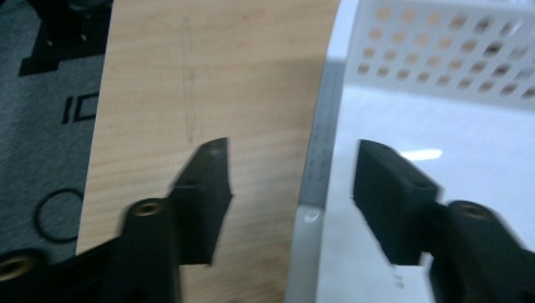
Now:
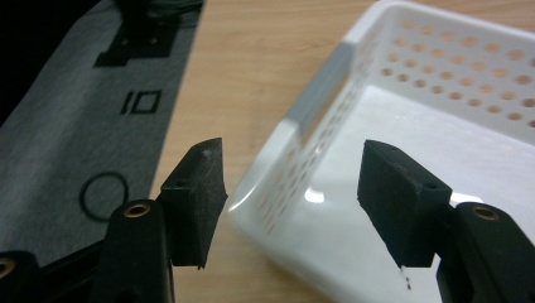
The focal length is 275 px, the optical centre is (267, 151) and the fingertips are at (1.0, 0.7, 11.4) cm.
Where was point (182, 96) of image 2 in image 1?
[103, 96]
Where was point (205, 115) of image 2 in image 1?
[132, 113]
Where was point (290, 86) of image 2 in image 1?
[224, 66]
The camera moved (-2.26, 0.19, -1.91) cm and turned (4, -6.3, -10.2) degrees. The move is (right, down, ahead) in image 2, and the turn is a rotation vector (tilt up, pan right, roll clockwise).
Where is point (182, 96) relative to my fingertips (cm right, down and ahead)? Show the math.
In image 1: (103, 96)
Lens distortion: small
With the camera's turn undone = (103, 96) rotated by (-4, 6.3, 10.2) degrees = (153, 94)
Disparity in x = 153 - 182 = -29 px
Pixels from centre = 153 - 267 = -114 px
Depth = (focal length * move right - pixels from centre * move ahead) / disparity = (275 * (-2.26) - (-114) * (-1.91)) / (-29) = (-621.5 - 217.74) / (-29) = -839.24 / (-29) = 28.9 cm
Right of the camera = (x - centre x) * depth / focal length = (182 - 267) * 28.9 / 275 = -8.9 cm
Down from the camera = (y - centre y) * depth / focal length = (96 - 151) * 28.9 / 275 = -5.8 cm
From the fingertips = (right, down, depth) - fingertips = (-8.9, -5.8, 28.9) - (1.0, 0.7, 11.4) = (-9.9, -6.5, 17.5) cm
If I closed now, would that point be between the fingertips? no
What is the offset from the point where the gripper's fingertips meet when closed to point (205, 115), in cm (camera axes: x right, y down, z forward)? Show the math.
In image 1: (132, 113)
Lens distortion: small
With the camera's turn undone = (132, 113) rotated by (-4, 6.3, 10.2) degrees = (175, 114)
Disparity in x = 175 - 205 = -30 px
Pixels from centre = 175 - 267 = -92 px
Depth = (focal length * move right - pixels from centre * move ahead) / disparity = (275 * (-2.26) - (-92) * (-1.91)) / (-30) = (-621.5 - 175.72) / (-30) = -797.22 / (-30) = 26.6 cm
Right of the camera = (x - centre x) * depth / focal length = (205 - 267) * 26.6 / 275 = -6.0 cm
Down from the camera = (y - centre y) * depth / focal length = (115 - 151) * 26.6 / 275 = -3.5 cm
From the fingertips = (right, down, depth) - fingertips = (-6.0, -3.5, 26.6) - (1.0, 0.7, 11.4) = (-7.0, -4.2, 15.2) cm
If I closed now, would that point be between the fingertips? no
